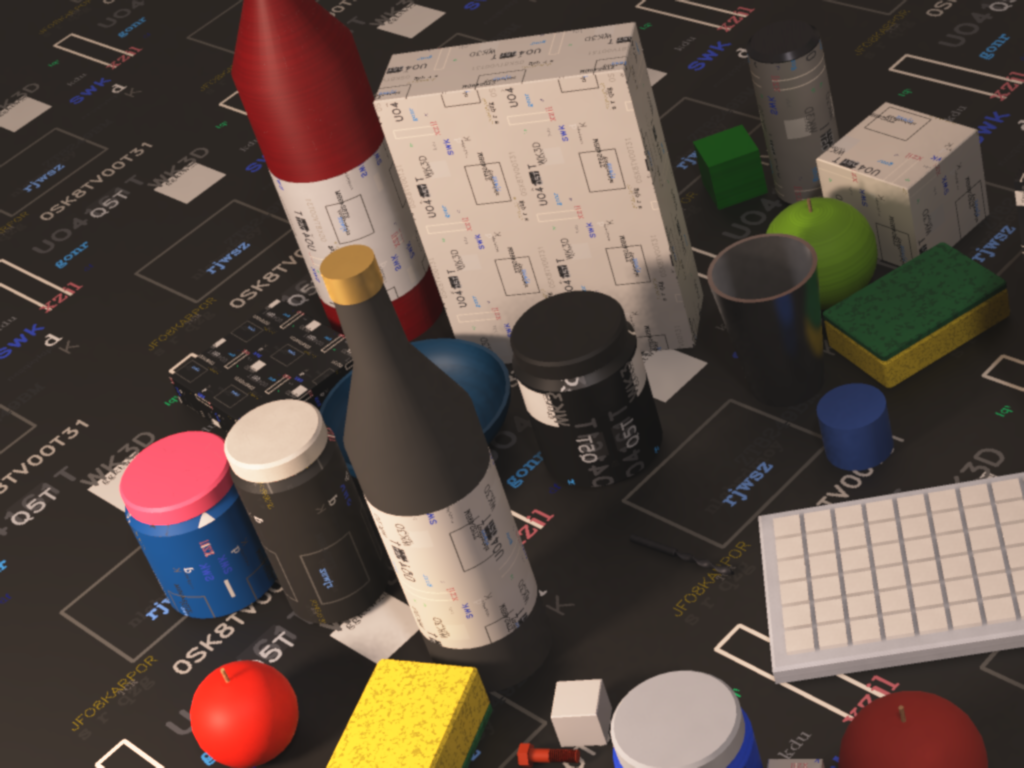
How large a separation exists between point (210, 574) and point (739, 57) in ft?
2.227

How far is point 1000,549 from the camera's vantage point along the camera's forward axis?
1201 mm

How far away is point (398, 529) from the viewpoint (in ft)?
3.802

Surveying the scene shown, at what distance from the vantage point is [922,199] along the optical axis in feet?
4.614

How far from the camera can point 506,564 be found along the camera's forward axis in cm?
119.2

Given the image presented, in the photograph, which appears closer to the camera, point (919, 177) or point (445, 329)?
point (919, 177)

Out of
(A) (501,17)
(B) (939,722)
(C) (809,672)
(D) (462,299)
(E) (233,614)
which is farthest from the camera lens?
(A) (501,17)

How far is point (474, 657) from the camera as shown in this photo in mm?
1218

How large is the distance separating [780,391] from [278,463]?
1.128ft

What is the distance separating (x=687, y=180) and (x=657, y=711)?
65.5 centimetres

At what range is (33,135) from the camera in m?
1.929

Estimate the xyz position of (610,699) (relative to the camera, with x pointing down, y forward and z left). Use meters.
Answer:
(0.186, 1.209, -0.058)

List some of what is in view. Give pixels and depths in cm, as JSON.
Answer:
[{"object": "jar", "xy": [585, 388], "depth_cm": 129.3}, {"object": "cube", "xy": [730, 167], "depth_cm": 153.7}]

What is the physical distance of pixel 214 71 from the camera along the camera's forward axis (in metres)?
1.934

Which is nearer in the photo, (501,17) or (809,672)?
(809,672)

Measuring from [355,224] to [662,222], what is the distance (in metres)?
0.229

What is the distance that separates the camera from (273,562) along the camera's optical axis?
1.293 m

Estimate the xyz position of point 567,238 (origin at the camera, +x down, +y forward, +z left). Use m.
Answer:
(-0.099, 1.393, -0.038)
